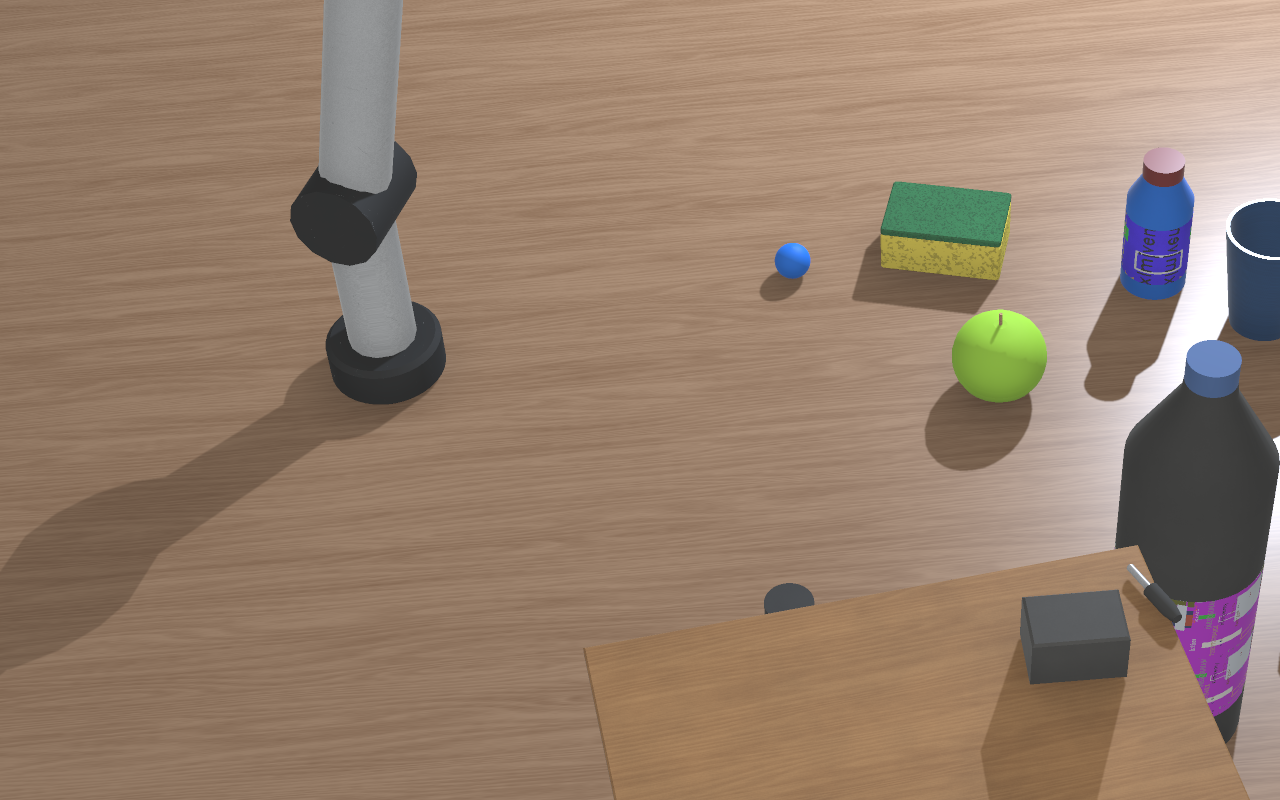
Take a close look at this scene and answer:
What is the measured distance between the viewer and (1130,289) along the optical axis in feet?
6.00

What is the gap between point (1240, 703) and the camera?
1518 millimetres

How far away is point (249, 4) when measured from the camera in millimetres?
2190

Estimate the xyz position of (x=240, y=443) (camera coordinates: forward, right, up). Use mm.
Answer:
(1788, -297, -32)

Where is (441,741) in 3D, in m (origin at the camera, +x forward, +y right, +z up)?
(1.576, -0.130, -0.224)

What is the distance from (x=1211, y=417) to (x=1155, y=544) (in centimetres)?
9.2

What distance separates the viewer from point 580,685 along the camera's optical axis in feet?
5.25

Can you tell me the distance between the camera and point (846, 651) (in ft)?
3.96

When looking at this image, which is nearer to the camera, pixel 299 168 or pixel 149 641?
pixel 149 641

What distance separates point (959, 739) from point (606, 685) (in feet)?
0.58

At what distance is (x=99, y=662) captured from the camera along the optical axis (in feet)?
5.40

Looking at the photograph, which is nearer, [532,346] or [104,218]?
[532,346]

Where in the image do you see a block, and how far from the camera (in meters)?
(1074, 637), 1.163 meters

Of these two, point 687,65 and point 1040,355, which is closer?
point 1040,355

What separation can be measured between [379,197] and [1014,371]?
466 millimetres

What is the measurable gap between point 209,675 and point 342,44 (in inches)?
17.08

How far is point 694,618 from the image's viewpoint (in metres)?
1.63

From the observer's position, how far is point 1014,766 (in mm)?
1149
